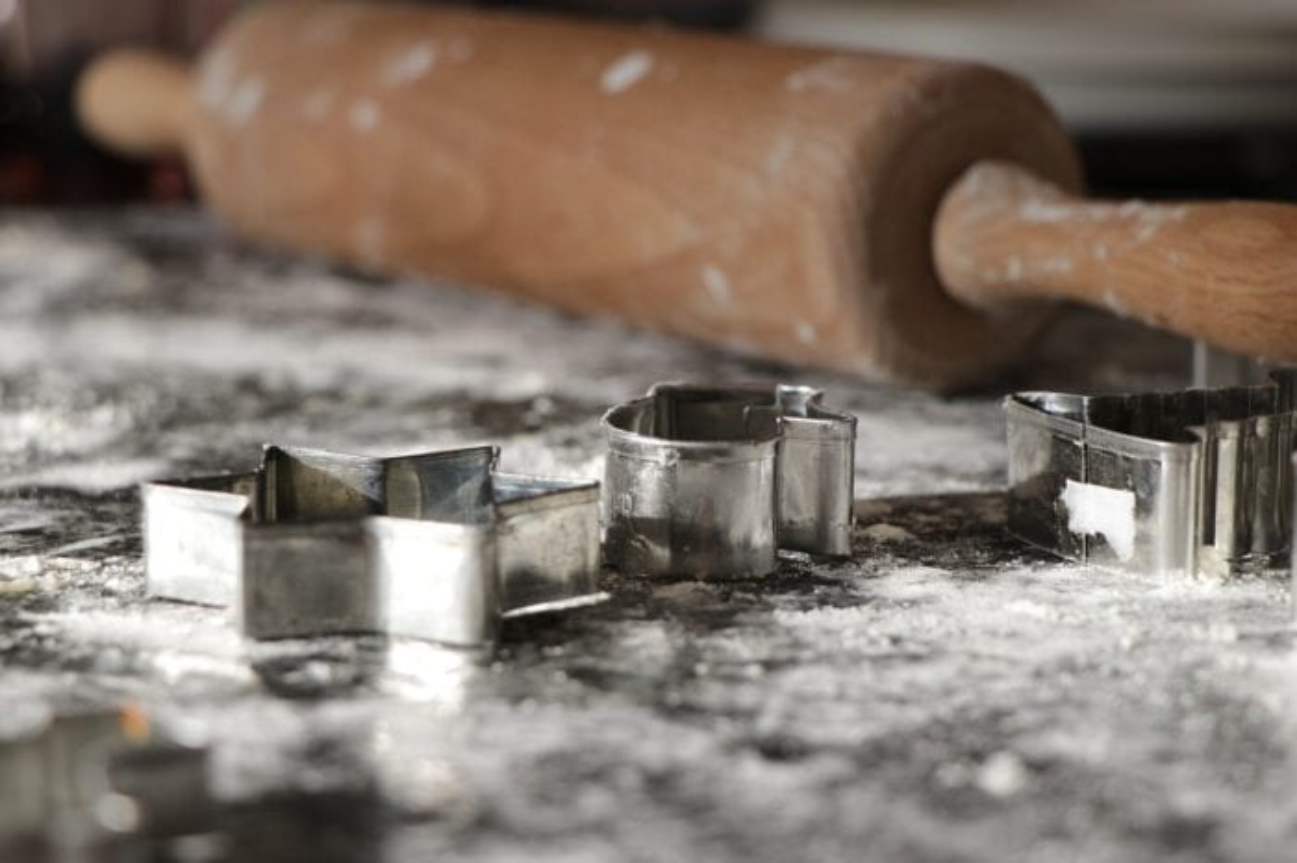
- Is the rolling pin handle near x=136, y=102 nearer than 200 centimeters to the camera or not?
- yes
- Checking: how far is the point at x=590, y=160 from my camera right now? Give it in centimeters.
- 68.5 centimeters
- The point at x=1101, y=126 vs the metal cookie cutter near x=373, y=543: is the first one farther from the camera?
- yes
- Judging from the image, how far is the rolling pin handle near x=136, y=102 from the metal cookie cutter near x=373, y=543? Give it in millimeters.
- 507 millimeters
